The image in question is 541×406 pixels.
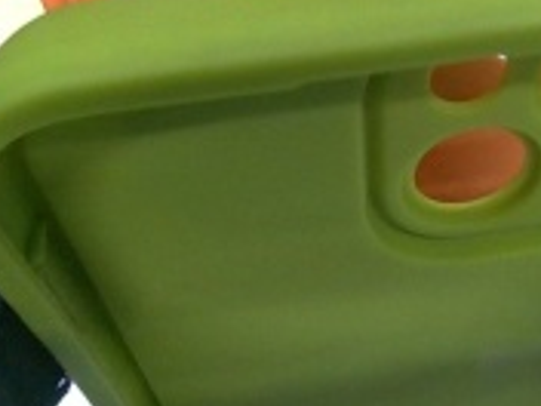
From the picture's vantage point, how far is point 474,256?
0.073 m

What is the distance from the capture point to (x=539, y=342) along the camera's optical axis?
0.086m

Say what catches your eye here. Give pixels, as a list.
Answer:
- green phone case (385, 284)

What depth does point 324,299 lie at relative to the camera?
78 mm

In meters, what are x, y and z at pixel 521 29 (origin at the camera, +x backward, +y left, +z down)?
(-0.047, -0.018, -0.013)

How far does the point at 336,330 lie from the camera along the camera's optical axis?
8.2 cm

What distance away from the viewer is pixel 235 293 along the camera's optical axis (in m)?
0.076

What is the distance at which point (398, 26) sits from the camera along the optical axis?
4.8 cm

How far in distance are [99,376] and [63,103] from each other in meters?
0.036

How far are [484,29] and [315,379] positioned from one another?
0.186 ft

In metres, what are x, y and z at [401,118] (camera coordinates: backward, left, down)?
(-0.060, -0.012, -0.008)

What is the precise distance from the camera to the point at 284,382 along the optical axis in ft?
0.294

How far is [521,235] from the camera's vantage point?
7.4 centimetres
